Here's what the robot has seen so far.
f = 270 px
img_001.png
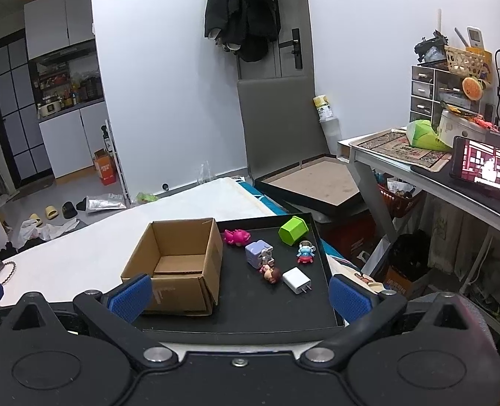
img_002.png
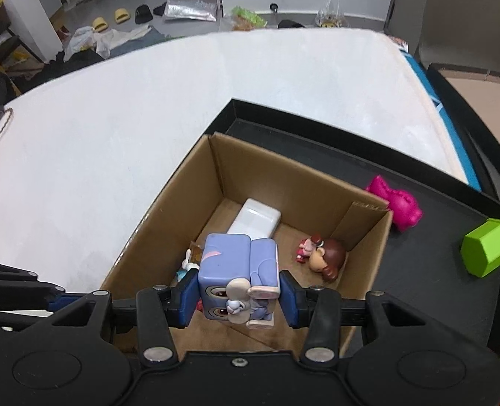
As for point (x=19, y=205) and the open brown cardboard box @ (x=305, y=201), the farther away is point (x=19, y=205).
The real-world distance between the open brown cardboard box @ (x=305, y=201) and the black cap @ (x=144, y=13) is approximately 1.789 metres.
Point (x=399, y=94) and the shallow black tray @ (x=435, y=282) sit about 0.283 metres from each other.
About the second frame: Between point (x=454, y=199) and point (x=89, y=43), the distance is 1.598 metres.
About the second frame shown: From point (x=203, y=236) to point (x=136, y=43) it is 1.448 metres.
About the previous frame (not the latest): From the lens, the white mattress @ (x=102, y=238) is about 0.741 metres away.
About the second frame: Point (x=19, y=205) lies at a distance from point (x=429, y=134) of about 0.627 metres.
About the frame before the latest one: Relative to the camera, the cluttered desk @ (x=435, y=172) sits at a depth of 0.402 metres.
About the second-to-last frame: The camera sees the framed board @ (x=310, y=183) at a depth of 0.960 metres.
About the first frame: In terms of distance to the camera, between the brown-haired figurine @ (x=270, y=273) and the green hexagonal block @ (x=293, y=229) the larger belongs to the green hexagonal block.
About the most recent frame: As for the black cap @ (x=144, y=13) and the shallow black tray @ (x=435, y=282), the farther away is the black cap.
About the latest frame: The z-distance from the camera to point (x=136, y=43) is 1.234 metres.
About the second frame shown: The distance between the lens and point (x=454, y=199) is 0.273 metres.
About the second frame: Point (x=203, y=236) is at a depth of 0.268 metres.
